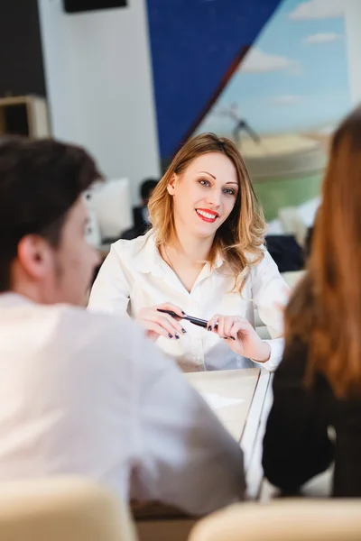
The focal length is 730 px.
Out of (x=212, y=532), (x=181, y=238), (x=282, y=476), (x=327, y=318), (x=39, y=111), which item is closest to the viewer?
(x=212, y=532)

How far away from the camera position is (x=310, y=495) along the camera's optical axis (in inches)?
45.4

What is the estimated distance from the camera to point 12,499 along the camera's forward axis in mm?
772

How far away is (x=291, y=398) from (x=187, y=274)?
1.28 meters

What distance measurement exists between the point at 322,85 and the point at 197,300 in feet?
15.8

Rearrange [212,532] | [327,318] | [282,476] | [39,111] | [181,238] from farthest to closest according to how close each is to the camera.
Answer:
[39,111] > [181,238] > [282,476] > [327,318] > [212,532]

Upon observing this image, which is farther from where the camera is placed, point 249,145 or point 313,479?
point 249,145

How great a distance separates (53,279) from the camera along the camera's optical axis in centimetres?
112

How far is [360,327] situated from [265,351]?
1045 mm

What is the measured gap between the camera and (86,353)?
0.99m

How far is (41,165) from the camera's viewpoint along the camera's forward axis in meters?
1.06

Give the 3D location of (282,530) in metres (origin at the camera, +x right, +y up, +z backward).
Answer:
(0.10, -0.24, -0.69)

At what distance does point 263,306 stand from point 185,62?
15.9ft

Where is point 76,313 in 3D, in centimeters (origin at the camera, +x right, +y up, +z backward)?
(-15, -6, -103)

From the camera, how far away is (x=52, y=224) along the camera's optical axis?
108 cm

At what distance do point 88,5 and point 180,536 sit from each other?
20.2ft

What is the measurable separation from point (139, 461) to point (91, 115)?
6163 millimetres

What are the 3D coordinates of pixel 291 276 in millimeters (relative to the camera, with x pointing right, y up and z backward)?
(450, -24, -2984)

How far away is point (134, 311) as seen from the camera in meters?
2.32

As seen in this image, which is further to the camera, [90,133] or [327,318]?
[90,133]

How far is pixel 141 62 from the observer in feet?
22.2

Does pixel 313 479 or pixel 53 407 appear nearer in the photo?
pixel 53 407

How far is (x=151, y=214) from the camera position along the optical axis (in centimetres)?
234
